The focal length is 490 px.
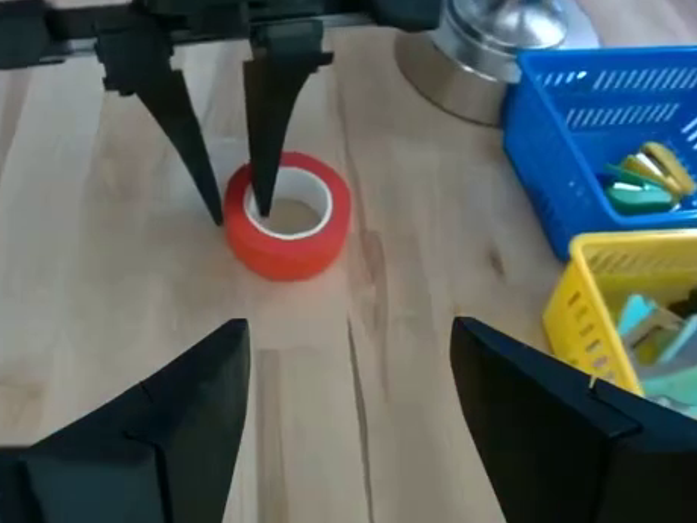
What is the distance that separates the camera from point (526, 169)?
0.290m

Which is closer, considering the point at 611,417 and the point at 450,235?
the point at 611,417

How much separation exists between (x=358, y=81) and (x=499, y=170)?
107 mm

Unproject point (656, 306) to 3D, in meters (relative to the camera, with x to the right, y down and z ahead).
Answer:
(0.144, 0.021, 0.240)

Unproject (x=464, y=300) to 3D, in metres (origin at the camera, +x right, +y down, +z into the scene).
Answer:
(0.058, 0.020, 0.254)

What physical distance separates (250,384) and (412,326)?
0.082 meters

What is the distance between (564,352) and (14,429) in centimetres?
23.9

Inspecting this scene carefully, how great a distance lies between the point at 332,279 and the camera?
0.811 feet

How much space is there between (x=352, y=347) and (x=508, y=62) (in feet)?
0.649

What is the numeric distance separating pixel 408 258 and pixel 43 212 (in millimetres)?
187

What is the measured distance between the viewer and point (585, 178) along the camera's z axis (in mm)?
234

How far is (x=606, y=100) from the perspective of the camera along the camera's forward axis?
12.29 inches

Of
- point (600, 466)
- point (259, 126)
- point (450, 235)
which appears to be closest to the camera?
point (600, 466)

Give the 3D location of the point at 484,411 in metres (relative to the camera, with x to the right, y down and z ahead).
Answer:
(0.027, 0.030, 0.099)

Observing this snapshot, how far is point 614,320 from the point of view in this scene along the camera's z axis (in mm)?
253

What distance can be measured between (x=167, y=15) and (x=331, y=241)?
11.5 cm

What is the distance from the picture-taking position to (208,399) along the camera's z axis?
73mm

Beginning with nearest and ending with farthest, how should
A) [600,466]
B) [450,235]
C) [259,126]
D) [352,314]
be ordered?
[600,466], [259,126], [352,314], [450,235]

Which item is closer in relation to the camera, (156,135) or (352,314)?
(352,314)

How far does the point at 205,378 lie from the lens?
0.076m

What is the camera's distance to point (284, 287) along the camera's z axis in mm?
241

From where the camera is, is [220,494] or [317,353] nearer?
[220,494]

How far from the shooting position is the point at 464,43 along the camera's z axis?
30.5 centimetres
